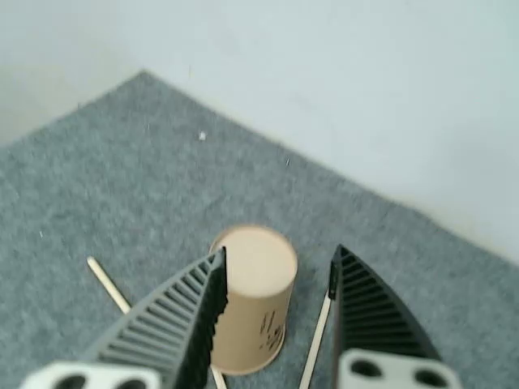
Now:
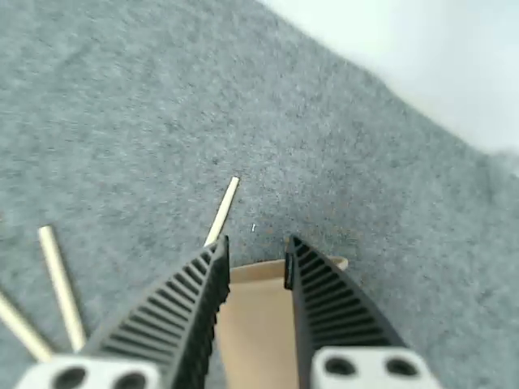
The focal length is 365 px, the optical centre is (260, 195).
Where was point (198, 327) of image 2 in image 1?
on the gripper
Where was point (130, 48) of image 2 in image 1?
[249, 198]
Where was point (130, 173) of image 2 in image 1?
hidden
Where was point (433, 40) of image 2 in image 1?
[461, 184]
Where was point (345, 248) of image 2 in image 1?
hidden
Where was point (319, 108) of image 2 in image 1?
[384, 234]
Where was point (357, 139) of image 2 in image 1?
[417, 257]
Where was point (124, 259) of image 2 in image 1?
hidden
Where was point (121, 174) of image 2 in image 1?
hidden
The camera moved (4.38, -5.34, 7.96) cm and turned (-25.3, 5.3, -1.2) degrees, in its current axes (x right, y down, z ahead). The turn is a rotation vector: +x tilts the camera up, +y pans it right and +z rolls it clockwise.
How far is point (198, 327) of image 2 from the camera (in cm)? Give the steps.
Match in image 1: it moves with the camera, so can't triangulate
Estimated depth ≈ 9.3 cm
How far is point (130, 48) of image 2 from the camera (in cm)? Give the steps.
Match in image 1: (249, 198)
Lens distortion: small
Corrected for the turn = (249, 198) rotated by (25.3, -5.3, 1.2) degrees = (213, 25)
Parallax in x = 213 − 130 = 83 px
Pixels from centre = 213 − 260 = -47 px
Depth = (focal length × move right − pixels from centre × move ahead) / parallax = (365 × 4.38 − (-47) × 7.96) / 83 = (1598.7 − (-374.12)) / 83 = 1972.82 / 83 = 23.8 cm
